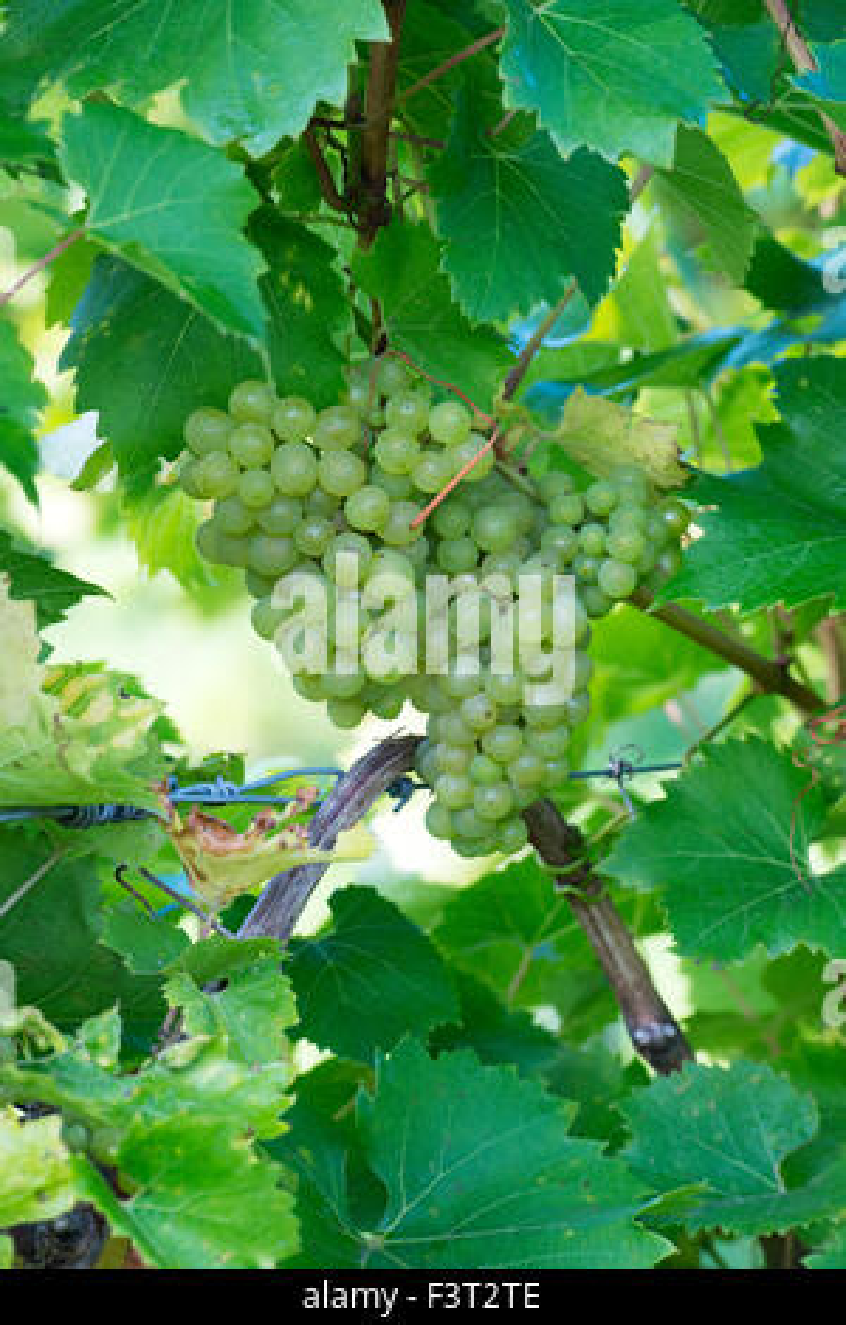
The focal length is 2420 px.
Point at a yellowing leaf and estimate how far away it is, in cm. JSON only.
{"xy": [618, 441], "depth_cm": 80.0}
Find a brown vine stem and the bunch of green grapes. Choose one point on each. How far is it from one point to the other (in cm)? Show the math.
Brown vine stem: pixel (610, 943), depth: about 89.3 cm
Bunch of green grapes: pixel (379, 545), depth: about 77.1 cm
Offset in the image plane: about 16.4 cm
Depth offset = 89.3 - 77.1 = 12.2 cm
Total distance = sqrt(offset in the image plane^2 + depth offset^2) = sqrt(16.4^2 + 12.2^2) = 20.4 cm
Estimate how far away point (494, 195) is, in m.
0.778
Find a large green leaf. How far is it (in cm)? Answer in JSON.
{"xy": [492, 1174], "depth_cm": 73.1}
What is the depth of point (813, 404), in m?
0.848
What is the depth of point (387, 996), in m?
0.857
